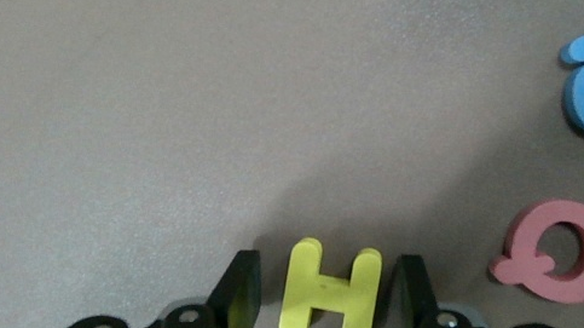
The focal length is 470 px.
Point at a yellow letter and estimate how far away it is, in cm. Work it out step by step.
Pixel: (311, 289)
Edges: (286, 287), (375, 303)
Size in the image = √((375 − 286)² + (303 − 287)²) = 90 px
Physical size ≈ 2.9 cm
Distance from the camera = focal length × physical size / size in the image = 470 × 2.9 / 90 = 15.1 cm
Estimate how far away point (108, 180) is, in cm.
16.2
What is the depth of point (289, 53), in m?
0.161
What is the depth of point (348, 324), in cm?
14.8
